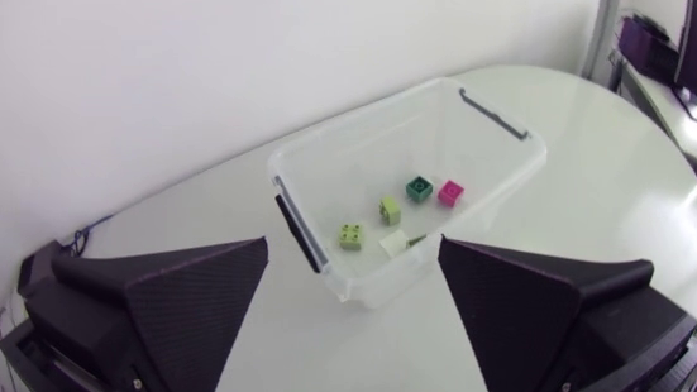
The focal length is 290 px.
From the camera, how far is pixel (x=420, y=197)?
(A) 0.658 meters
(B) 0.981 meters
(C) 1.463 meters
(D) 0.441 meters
(D)
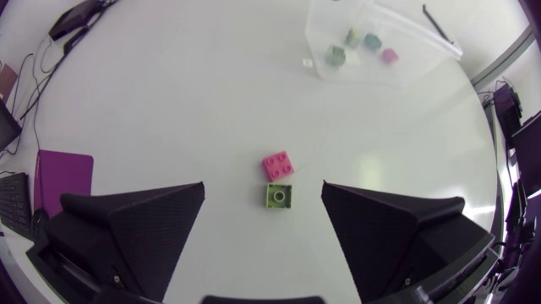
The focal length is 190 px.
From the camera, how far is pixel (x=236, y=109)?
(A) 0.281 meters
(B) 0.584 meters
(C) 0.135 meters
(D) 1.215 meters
(A)
